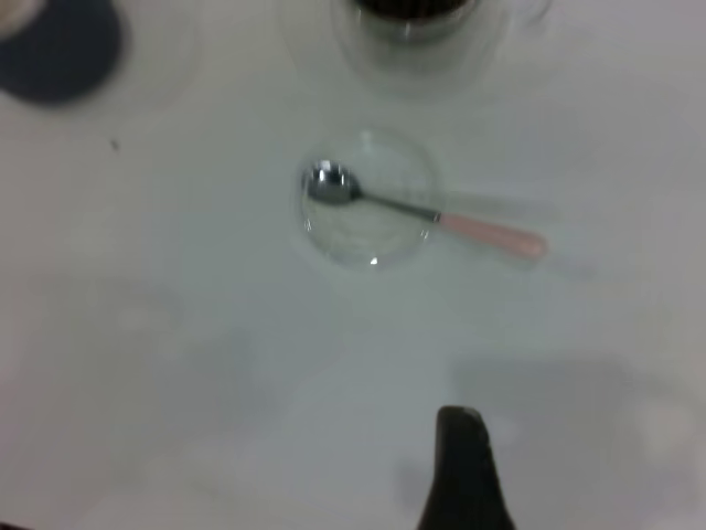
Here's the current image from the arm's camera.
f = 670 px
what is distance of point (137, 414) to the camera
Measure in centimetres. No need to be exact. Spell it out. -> Forty centimetres.
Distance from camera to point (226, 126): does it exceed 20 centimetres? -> Yes.
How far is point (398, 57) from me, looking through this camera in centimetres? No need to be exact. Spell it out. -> Forty-three centimetres.
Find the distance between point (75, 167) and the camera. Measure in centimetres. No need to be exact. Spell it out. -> Forty-four centimetres.
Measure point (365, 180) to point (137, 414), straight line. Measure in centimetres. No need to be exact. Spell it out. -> Twenty centimetres.
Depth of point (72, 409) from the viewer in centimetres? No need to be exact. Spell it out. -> Forty-one centimetres.
